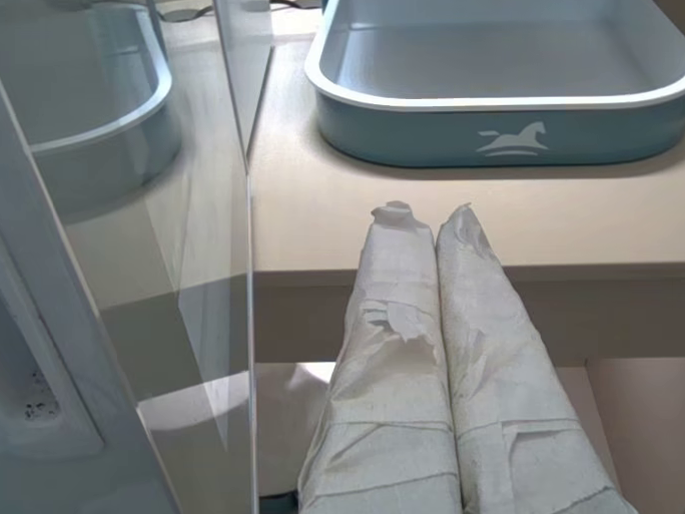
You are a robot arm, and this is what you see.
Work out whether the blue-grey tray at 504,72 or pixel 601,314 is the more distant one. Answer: The blue-grey tray at 504,72, I'd say.
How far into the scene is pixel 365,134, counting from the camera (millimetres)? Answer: Roughly 549 mm.
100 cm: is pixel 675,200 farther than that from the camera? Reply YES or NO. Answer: NO
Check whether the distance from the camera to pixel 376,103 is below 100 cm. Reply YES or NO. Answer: YES
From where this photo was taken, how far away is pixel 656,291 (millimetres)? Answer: About 451 mm.
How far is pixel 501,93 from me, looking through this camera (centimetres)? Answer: That's 65.4 cm.
